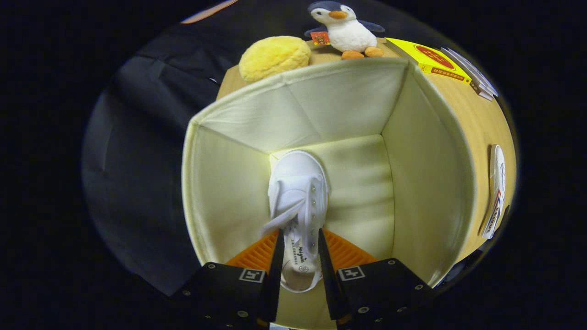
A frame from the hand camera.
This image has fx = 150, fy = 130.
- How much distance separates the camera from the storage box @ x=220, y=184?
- Approximately 13.3 cm.
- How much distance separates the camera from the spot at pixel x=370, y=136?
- Approximately 19.8 cm.
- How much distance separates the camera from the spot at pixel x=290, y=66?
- Approximately 22.2 cm.
